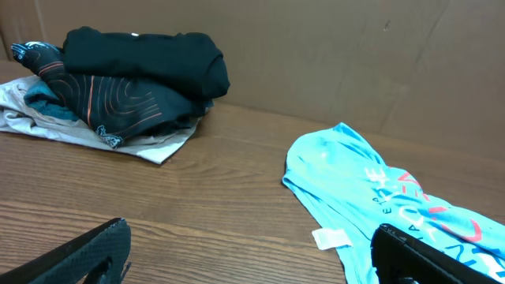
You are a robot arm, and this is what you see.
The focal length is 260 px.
(1) Looking at the image, is the cloth at (179, 59) situated on the gripper's left or right?
Solution: Left
(2) What distance is the blue fabric at (43, 101) from the robot's fingertips?
Solution: 39.5cm
(3) How big a vertical shift, in the gripper's own frame, aims the gripper at the white label at (330, 237)?
Solution: Down 17.7cm
(4) Advance the TCP 8cm along its approach direction: would it remain short of the white label at (330, 237)?
Solution: Yes
(5) Along the gripper's forward direction, how far do the fingertips have left to the cloth at (179, 59)?
Solution: 33.1cm
(6) The white label at (330, 237), relative to the gripper: left side or right side?
Solution: Right
